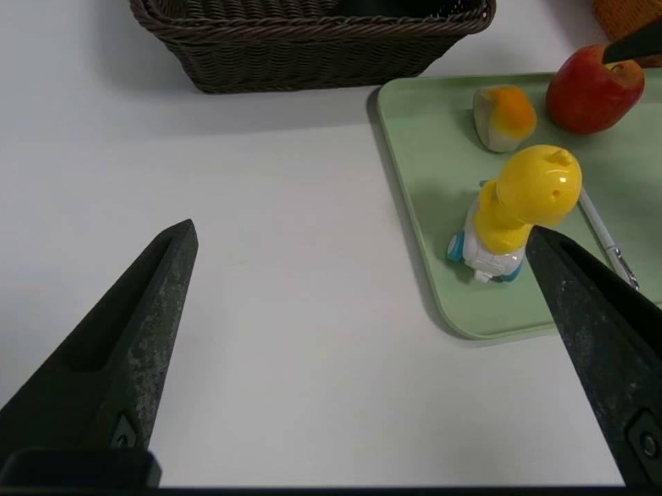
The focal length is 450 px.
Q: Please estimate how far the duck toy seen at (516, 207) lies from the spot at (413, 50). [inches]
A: The straight-line distance between the duck toy seen at (516, 207) and the spot at (413, 50) is 7.3in.
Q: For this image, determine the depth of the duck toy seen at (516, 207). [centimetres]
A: Along the camera's viewing axis, the duck toy seen at (516, 207) is 29.7cm out.
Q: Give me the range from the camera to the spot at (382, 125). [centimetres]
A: Relative to the camera, the spot at (382, 125) sits at a depth of 42.3cm.
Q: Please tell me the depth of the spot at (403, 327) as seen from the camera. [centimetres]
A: The depth of the spot at (403, 327) is 34.5cm.
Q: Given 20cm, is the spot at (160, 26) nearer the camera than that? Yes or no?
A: No.
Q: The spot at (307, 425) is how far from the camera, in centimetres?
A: The range from the camera to the spot at (307, 425) is 30.5cm.
